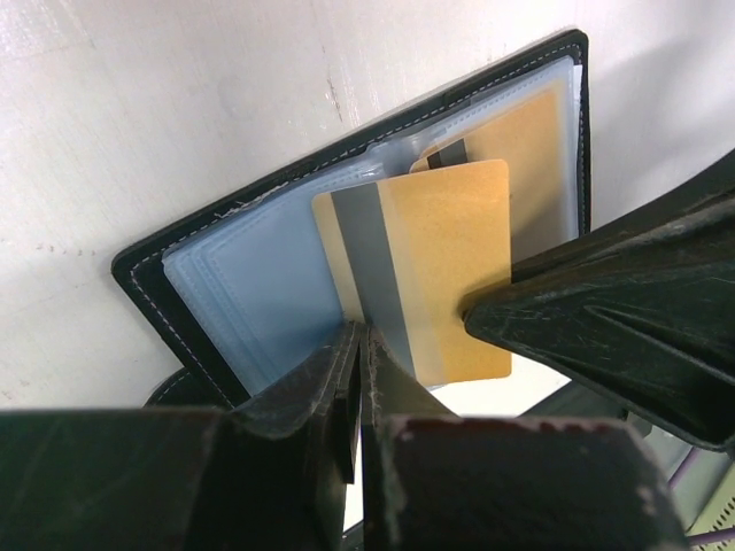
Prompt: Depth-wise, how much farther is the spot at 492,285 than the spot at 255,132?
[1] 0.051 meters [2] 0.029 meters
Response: [2]

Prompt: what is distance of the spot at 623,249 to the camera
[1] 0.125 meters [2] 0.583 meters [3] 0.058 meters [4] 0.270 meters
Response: [1]

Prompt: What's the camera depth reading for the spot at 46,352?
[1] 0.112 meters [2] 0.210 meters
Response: [1]

